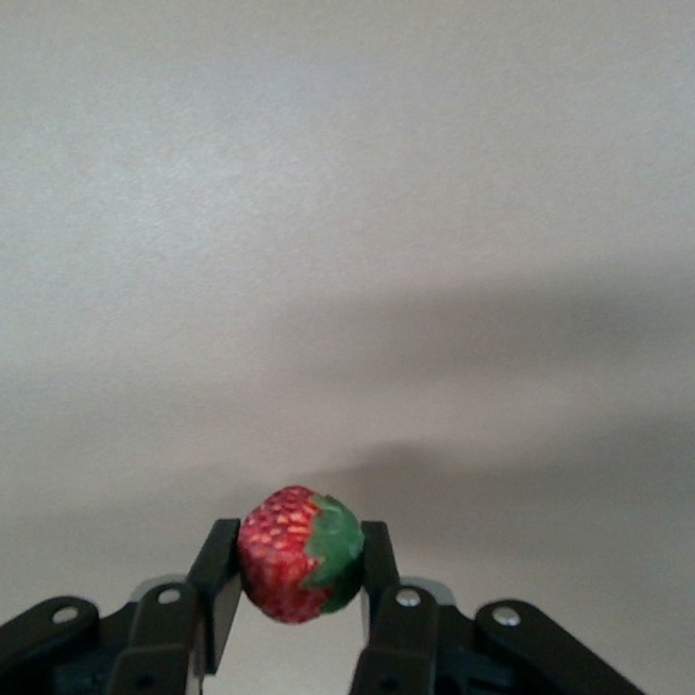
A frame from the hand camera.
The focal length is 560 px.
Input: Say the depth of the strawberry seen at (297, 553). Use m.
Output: 0.133
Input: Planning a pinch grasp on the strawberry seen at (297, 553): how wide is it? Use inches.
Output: 1.2
